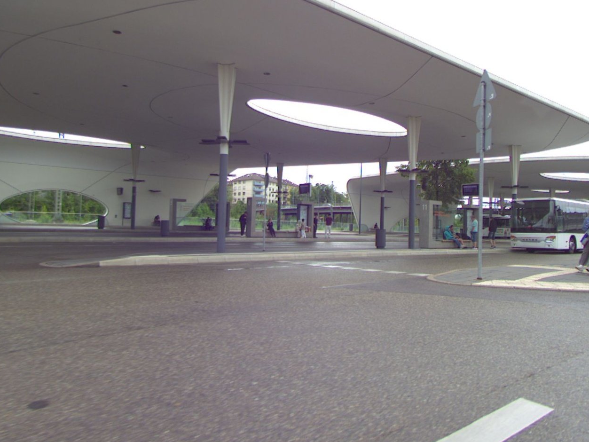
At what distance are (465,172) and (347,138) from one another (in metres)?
14.6

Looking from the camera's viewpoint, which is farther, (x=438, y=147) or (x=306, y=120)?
(x=438, y=147)

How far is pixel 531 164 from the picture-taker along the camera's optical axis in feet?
146

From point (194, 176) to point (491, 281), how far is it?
43.8 m

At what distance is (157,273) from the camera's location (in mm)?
10611

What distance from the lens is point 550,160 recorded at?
1692 inches

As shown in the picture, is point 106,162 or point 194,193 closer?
point 106,162

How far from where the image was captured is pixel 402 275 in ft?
36.0

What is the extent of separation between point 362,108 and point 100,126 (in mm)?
16484

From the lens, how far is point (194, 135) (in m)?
31.2

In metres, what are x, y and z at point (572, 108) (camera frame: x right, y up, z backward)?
(14.88, 5.83, -25.38)

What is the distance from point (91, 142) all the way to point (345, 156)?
22315 millimetres

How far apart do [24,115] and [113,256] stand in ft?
55.3

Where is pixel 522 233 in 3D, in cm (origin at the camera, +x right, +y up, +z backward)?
(1306, -69, -2728)

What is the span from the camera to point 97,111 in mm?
24809

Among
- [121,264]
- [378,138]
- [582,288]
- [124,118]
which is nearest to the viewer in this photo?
[582,288]

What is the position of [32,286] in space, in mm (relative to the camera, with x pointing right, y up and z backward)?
(-4743, -1138, -8334)

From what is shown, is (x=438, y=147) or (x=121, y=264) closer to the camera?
(x=121, y=264)

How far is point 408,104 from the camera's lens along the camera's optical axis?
2219 cm

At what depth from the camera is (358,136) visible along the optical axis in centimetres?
3321

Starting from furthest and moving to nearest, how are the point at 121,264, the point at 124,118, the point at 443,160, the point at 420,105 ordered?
the point at 443,160
the point at 124,118
the point at 420,105
the point at 121,264

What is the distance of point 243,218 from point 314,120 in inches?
310

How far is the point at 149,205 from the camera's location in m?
47.6
